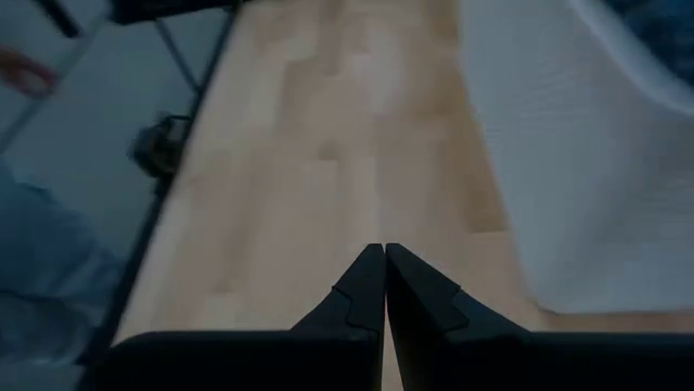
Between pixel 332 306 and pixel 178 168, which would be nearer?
pixel 332 306

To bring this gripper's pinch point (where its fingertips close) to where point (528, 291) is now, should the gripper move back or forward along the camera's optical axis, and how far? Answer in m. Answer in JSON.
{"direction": "forward", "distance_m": 0.178}

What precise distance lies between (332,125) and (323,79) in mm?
97

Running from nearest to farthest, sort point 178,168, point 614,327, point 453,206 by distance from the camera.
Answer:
point 614,327 < point 453,206 < point 178,168

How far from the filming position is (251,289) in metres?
0.33

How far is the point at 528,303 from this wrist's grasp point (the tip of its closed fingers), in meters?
0.23

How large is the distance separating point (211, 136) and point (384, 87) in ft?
0.79

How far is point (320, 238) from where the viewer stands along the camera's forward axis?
13.83 inches

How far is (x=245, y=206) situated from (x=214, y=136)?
139 mm

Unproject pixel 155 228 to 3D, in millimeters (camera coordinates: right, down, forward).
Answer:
(-220, 35, 396)

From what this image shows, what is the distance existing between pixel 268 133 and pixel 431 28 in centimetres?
29.4

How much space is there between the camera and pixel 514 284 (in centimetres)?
29.2

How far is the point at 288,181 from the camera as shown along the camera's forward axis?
40.2cm

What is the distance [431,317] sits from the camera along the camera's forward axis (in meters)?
0.06

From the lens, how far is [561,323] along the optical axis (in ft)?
0.88

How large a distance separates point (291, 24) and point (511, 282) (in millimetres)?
541

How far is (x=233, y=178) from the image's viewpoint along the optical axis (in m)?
0.42

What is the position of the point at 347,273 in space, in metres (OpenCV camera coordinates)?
(0.000, 0.017, 0.081)

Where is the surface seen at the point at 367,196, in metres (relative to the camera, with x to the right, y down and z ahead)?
(0.018, -0.001, 0.371)

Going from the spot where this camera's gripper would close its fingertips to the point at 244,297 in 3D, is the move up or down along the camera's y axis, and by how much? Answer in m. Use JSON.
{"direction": "down", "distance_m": 0.075}

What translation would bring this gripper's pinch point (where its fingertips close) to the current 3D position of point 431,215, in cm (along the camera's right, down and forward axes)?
(6.9, -0.1, 23.5)

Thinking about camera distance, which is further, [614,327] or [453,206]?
[453,206]

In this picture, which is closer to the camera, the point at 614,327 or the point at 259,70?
the point at 614,327

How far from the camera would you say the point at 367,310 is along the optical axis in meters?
0.06

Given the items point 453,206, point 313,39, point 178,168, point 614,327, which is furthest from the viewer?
point 313,39

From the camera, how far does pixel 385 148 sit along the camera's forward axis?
0.41m

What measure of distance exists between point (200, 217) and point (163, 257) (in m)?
0.06
